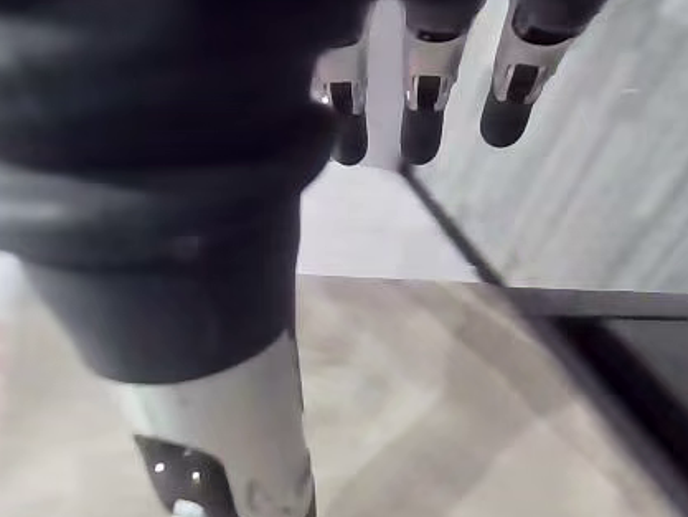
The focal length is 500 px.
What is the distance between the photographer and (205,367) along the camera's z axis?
0.06 m

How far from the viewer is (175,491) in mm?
68

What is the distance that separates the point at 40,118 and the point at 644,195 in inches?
37.91

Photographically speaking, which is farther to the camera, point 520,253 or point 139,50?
point 520,253

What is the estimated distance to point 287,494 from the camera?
0.08 metres

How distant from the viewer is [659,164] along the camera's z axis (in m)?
0.82

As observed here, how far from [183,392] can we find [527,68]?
12.2 centimetres

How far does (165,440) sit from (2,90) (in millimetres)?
45

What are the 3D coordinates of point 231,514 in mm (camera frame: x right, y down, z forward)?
(-16, 37, 71)

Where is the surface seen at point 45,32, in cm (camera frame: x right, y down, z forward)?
(-2.5, -1.9, 4.2)

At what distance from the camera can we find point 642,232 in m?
0.85

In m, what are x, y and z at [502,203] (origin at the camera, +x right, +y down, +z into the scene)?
(0.375, -0.130, 1.189)

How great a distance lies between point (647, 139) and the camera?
83.8 cm

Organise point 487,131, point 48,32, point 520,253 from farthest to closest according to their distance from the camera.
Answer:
1. point 520,253
2. point 487,131
3. point 48,32

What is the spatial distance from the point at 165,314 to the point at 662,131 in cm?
95.1

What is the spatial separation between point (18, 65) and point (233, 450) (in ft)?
0.17

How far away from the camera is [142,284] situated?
0.182 feet

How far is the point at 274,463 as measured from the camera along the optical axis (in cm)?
7.2

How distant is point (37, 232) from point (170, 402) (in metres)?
0.03

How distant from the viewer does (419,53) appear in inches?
5.03

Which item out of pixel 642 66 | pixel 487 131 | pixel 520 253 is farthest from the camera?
pixel 520 253

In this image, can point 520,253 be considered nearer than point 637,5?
No

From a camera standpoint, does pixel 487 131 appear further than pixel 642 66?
No
